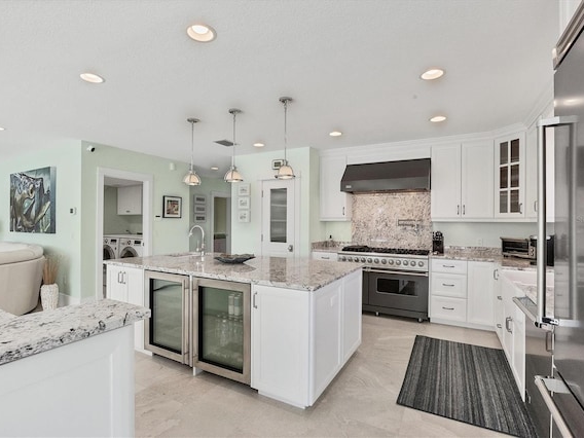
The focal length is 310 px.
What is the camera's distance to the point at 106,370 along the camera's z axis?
0.90m

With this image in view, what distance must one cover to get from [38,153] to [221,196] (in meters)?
4.06

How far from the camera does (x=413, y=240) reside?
15.4 feet

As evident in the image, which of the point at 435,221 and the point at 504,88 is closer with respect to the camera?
the point at 504,88

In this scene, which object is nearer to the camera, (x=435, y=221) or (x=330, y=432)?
(x=330, y=432)

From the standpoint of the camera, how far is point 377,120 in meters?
3.52

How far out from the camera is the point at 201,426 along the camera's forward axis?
1.97 m

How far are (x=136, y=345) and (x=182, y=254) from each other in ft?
3.48

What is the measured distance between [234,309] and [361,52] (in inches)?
82.6

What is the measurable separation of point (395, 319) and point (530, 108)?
285 centimetres

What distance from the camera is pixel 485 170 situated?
404 centimetres

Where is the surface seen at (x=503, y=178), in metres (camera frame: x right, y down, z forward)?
(2.62, -0.50, 3.91)

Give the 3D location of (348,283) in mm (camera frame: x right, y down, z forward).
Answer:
(476, 549, 2661)

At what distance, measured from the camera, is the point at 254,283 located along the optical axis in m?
2.23

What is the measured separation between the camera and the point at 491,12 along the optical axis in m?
1.73

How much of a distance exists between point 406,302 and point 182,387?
2.93 metres

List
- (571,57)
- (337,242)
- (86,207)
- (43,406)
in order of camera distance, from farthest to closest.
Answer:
(337,242), (86,207), (571,57), (43,406)

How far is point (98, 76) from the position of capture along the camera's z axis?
2.40 m

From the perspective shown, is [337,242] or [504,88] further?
[337,242]

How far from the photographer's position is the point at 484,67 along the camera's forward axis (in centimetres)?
234

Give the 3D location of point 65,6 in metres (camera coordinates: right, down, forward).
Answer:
(-1.22, -1.14, 1.62)

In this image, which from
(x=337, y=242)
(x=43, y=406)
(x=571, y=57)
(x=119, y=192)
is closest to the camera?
(x=43, y=406)

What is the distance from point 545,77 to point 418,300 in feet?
8.84
